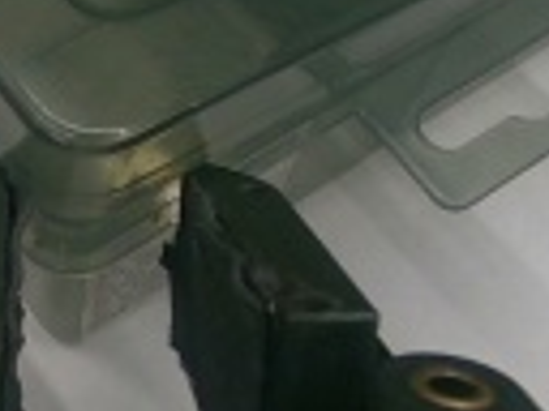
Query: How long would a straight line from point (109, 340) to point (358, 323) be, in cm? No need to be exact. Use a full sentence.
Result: Point (358, 323) lies at a distance from point (109, 340) of about 7 cm.
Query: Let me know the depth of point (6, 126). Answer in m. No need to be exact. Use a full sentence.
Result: From the lens, point (6, 126) is about 0.09 m away.
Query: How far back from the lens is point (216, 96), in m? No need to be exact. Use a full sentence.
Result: The estimated depth of point (216, 96) from the camera is 0.09 m.
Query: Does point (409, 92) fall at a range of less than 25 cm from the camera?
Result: Yes.
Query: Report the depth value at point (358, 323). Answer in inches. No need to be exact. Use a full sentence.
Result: Point (358, 323) sits 3 in from the camera.
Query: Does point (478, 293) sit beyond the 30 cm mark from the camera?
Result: No.
